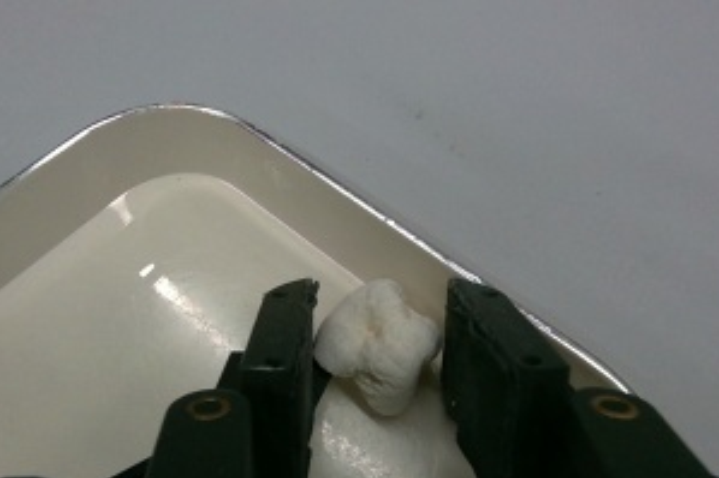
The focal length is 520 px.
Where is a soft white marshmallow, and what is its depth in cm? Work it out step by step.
Pixel: (376, 339)
Endpoints: (337, 305), (419, 375)
Span in pixels = sqrt((419 - 337)^2 + (375 - 305)^2) = 108 px
Real span ≈ 2.2 cm
Distance from the camera = focal length * real span / span in pixels = 520 * 2.2 / 108 = 10.6 cm
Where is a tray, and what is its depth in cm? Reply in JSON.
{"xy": [22, 342], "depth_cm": 11.9}
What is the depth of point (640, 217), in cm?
13.1
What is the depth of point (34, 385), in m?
0.114
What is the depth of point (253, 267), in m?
0.125
